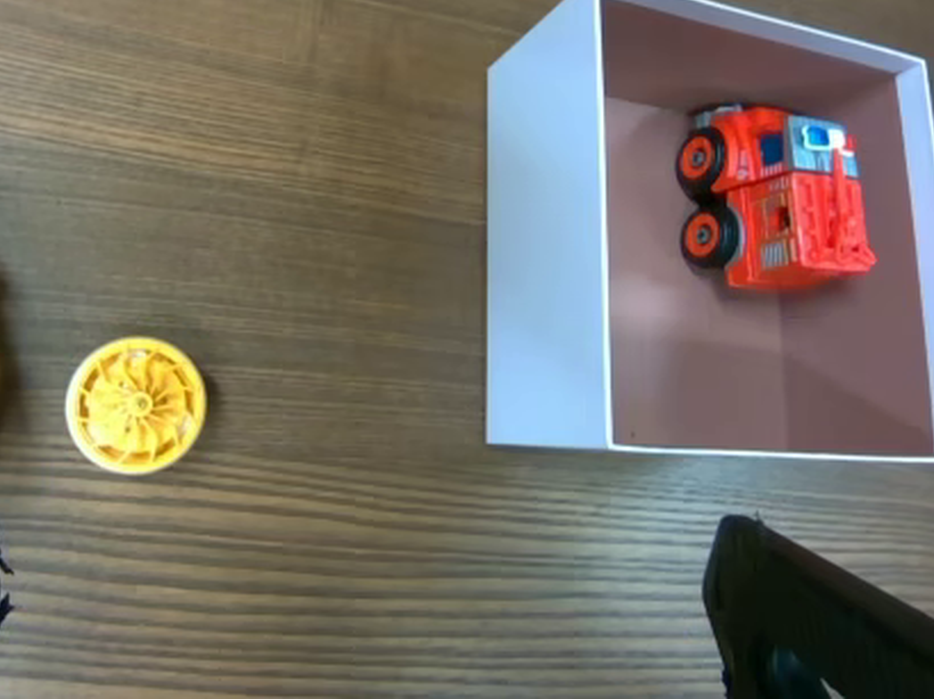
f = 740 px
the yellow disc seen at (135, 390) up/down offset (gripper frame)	down: 82 mm
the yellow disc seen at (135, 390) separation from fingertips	197 mm
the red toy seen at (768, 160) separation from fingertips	343 mm
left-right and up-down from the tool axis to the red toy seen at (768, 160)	right: 199 mm, down: 28 mm
